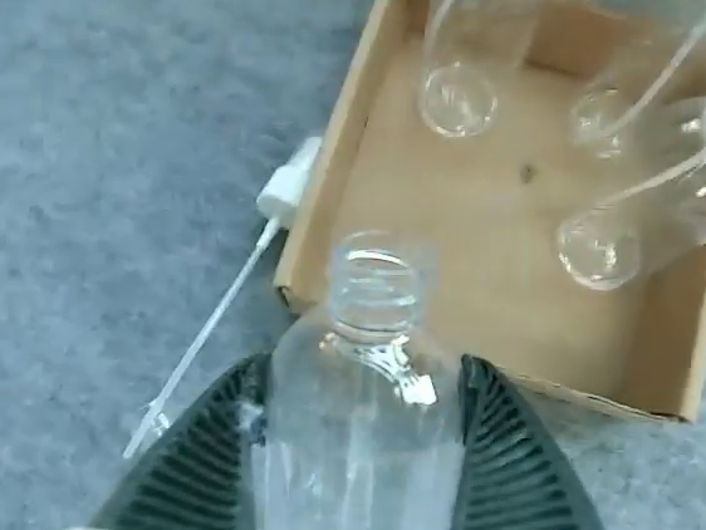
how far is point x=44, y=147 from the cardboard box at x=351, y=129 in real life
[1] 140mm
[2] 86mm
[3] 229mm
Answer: 1
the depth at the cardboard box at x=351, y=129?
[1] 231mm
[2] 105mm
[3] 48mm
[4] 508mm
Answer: 1
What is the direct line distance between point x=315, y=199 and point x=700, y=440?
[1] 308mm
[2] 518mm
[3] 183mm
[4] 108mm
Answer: 3
